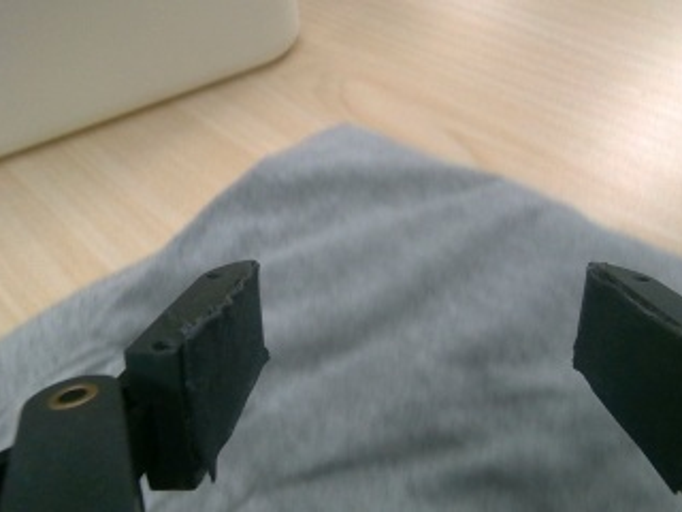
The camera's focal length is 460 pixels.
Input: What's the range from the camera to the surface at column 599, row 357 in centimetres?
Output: Approximately 8.6 cm
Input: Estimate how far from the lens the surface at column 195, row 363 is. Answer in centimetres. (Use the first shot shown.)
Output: Approximately 6.6 cm
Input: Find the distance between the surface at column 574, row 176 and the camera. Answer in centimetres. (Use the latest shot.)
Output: Approximately 19.3 cm
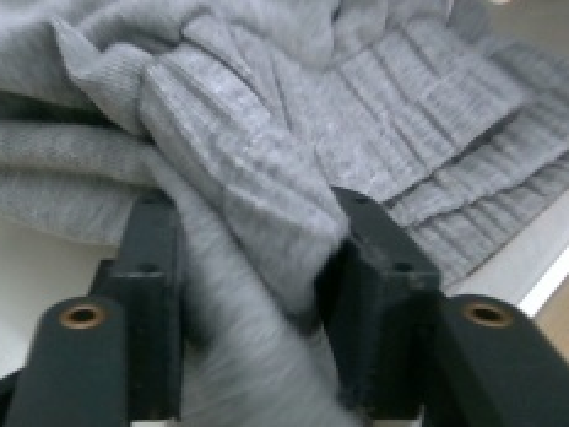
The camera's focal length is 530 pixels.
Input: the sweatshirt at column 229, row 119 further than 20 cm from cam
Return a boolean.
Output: False
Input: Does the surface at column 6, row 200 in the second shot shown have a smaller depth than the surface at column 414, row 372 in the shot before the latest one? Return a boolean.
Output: True
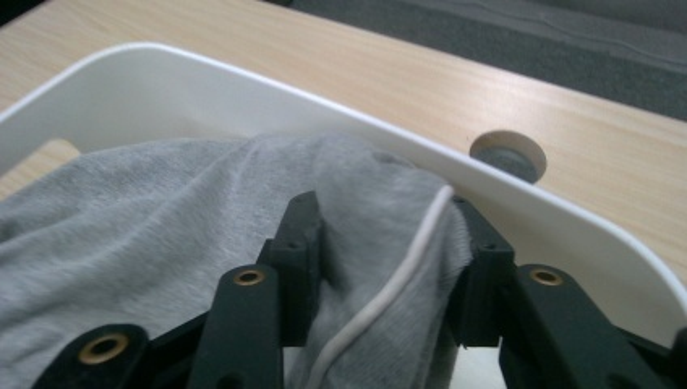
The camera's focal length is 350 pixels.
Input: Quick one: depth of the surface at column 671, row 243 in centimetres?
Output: Approximately 19.9 cm
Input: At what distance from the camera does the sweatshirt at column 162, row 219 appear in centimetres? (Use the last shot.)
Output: Approximately 10.6 cm
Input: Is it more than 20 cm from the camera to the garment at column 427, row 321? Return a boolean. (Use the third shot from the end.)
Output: False
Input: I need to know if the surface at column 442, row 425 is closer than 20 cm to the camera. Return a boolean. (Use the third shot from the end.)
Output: True
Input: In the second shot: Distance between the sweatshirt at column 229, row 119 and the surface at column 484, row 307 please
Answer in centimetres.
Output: Approximately 4.9 cm
